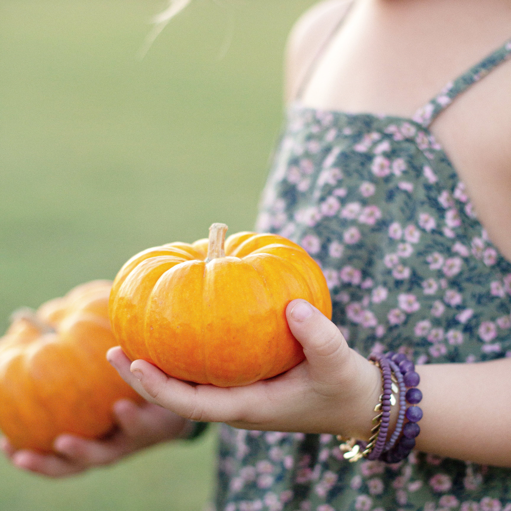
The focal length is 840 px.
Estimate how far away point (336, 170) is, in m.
0.368
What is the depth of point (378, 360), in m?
0.322
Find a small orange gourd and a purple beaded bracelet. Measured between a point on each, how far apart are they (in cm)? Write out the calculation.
Small orange gourd: at (216, 306), depth ≈ 29.7 cm
Purple beaded bracelet: at (410, 412), depth ≈ 31.3 cm
Difference in the image plane ≈ 8.2 cm
Depth difference = 31.3 - 29.7 = 1.6 cm
Straight-line distance = √(difference in the image plane² + depth difference²) = √(8.2² + 1.6²) = 8.4 cm
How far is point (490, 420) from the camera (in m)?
0.318
